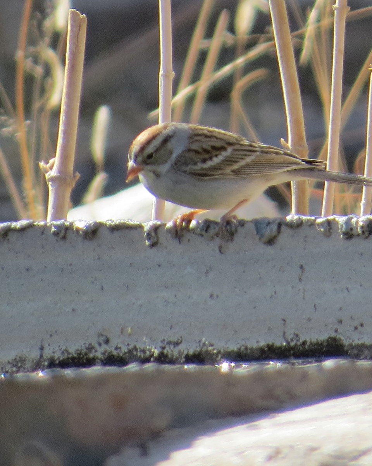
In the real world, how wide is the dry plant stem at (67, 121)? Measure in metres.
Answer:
~0.009 m
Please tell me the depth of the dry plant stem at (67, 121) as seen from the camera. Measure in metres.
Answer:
~0.562 m
